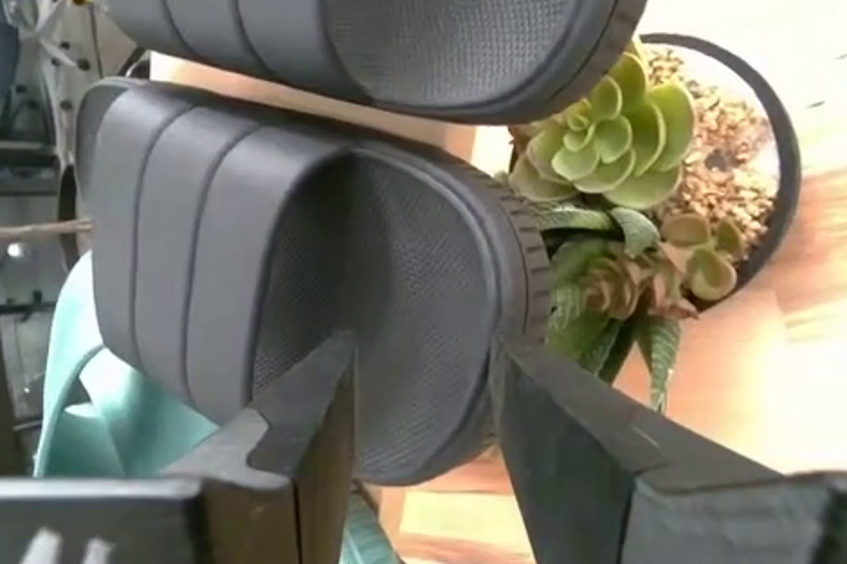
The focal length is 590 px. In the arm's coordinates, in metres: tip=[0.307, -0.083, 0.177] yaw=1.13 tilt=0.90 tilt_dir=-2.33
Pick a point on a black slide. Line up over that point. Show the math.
Black slide: pixel (328, 272)
Where the gripper would land: (655, 299)
Error right in the image ≈ -0.035 m
Error up in the image ≈ 0.012 m
Image right, in the arm's axes = (cos(yaw), sin(yaw)) = (cos(1.13), sin(1.13)) = (0.427, 0.904)
Image up, in the arm's axes = (-sin(yaw), cos(yaw)) = (-0.904, 0.427)
Move = error right × image right + error up × image up = -0.035 × (0.427, 0.904) + 0.012 × (-0.904, 0.427) = (-0.026, -0.027) m
Target = tip + move = (0.307, -0.083) + (-0.026, -0.027) = (0.281, -0.110) m
Length of the move = √((-0.026)² + (-0.027)²) = 0.037 m
Lined up before the move (within 0.02 m)? 0.037 ≥ 0.02, so no
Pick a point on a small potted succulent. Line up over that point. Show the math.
Small potted succulent: pixel (653, 182)
Where the gripper would land: (655, 299)
Error right in the image ≈ -0.015 m
Error up in the image ≈ 0.034 m
Image right, in the arm's axes = (cos(yaw), sin(yaw)) = (cos(1.13), sin(1.13)) = (0.427, 0.904)
Image up, in the arm's axes = (-sin(yaw), cos(yaw)) = (-0.904, 0.427)
Move = error right × image right + error up × image up = -0.015 × (0.427, 0.904) + 0.034 × (-0.904, 0.427) = (-0.037, 0.001) m
Target = tip + move = (0.307, -0.083) + (-0.037, 0.001) = (0.270, -0.082) m
Length of the move = √((-0.037)² + 0.001²) = 0.037 m
Lined up before the move (within 0.02 m)? 0.037 ≥ 0.02, so no
